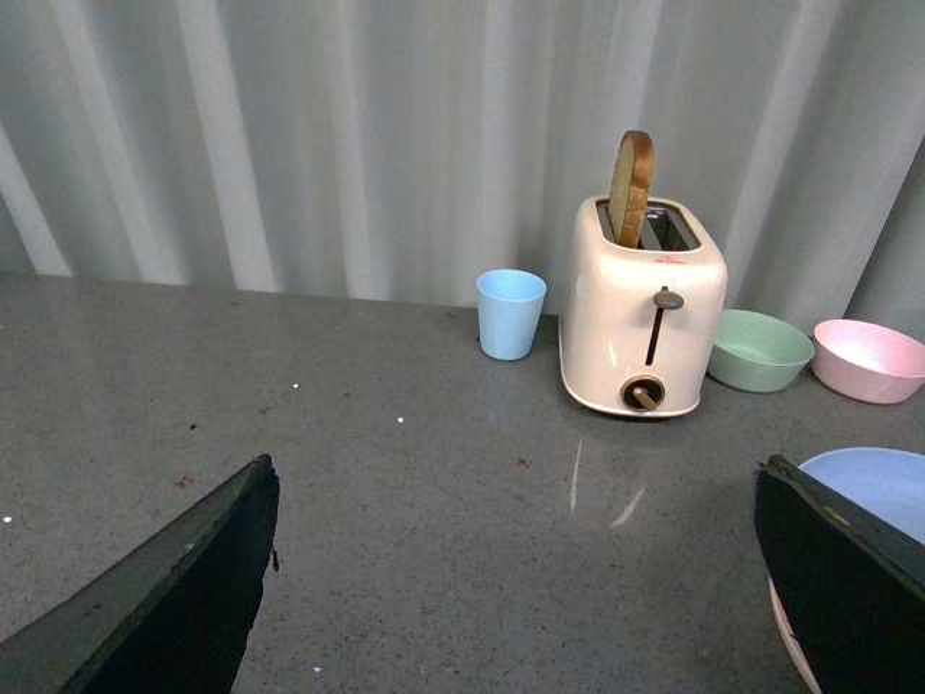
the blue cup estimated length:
10.5 centimetres
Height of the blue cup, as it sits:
7.8 centimetres
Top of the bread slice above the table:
23.9 centimetres
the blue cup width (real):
6.6 centimetres
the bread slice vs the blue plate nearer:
the blue plate
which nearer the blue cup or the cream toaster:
the cream toaster
